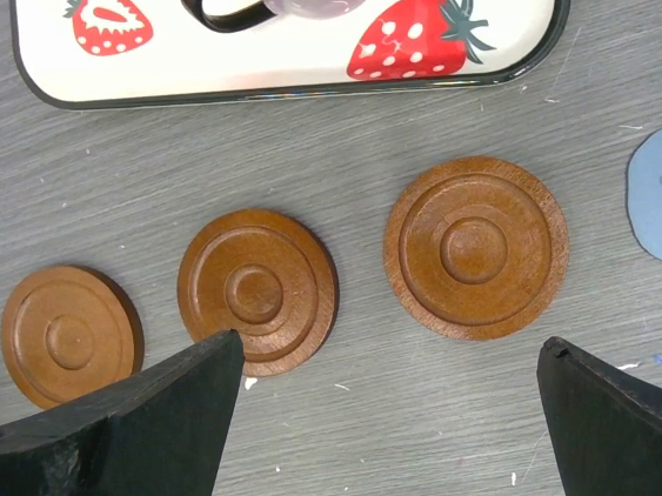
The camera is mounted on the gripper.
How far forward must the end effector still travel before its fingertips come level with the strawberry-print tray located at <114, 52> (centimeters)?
The forward distance from the fingertips along the tool axis to the strawberry-print tray located at <114, 52> is 25.4 centimeters.
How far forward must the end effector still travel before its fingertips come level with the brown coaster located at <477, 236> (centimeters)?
The forward distance from the fingertips along the tool axis to the brown coaster located at <477, 236> is 13.6 centimeters.
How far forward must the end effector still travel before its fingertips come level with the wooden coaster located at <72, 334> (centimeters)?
The forward distance from the fingertips along the tool axis to the wooden coaster located at <72, 334> is 12.3 centimeters.
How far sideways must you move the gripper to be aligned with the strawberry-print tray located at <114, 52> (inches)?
The lateral move that lines the hand up with the strawberry-print tray located at <114, 52> is 7.3 inches to the left.
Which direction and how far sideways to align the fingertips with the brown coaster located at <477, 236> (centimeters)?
The left-right offset of the brown coaster located at <477, 236> with respect to the end effector is 5.2 centimeters to the right.
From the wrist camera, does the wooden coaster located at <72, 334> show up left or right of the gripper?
Compared with the jaws, the wooden coaster located at <72, 334> is off to the left.
